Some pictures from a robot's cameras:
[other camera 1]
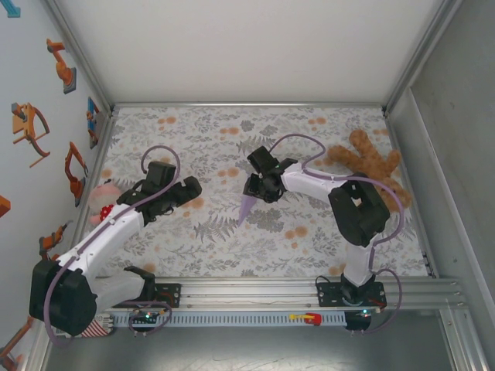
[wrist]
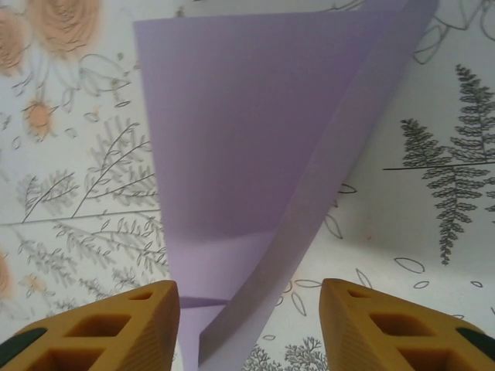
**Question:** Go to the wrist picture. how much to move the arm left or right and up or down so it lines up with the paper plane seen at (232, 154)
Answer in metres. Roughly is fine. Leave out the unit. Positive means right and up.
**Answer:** -0.01, 0.03

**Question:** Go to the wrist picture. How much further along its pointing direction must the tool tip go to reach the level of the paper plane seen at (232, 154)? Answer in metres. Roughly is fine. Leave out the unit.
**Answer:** 0.04

